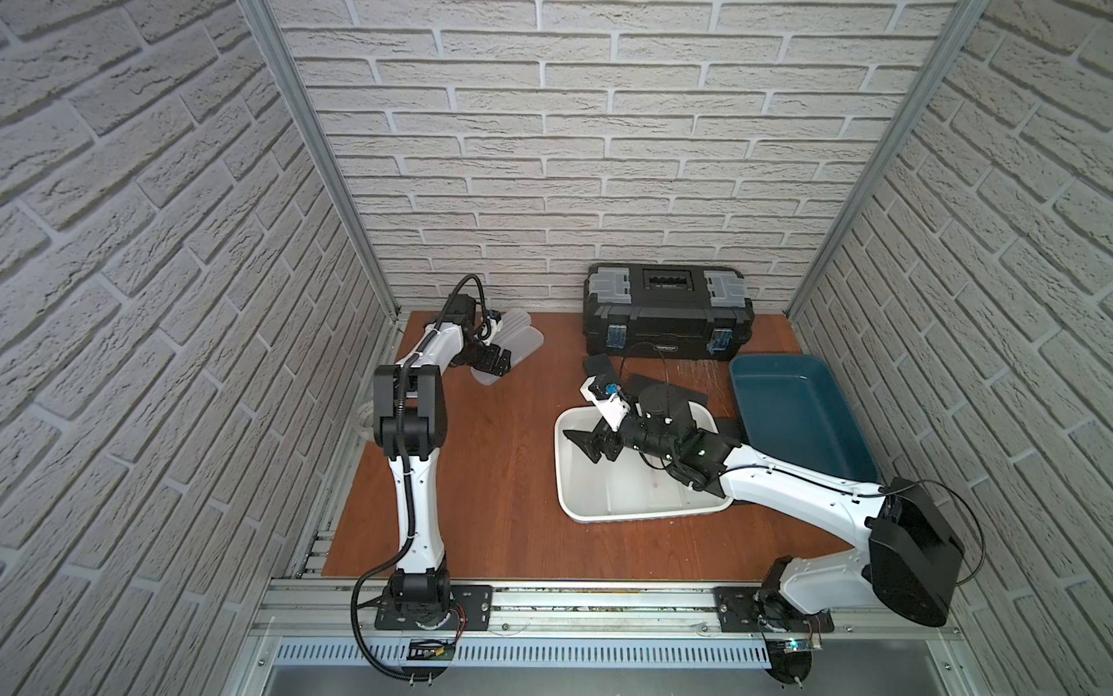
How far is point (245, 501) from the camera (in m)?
0.714
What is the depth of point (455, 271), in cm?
117.6
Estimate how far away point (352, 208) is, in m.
0.996
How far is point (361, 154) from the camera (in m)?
0.917
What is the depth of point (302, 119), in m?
0.832
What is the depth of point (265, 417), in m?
0.758
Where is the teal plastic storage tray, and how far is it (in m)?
(800, 414), 1.050 m
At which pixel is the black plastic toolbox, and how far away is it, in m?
(641, 310), 0.996 m
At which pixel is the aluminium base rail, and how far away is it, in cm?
(528, 626), 74.4 cm
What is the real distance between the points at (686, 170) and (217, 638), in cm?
122.4
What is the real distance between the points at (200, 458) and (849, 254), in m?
1.357
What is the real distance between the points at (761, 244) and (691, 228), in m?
0.203
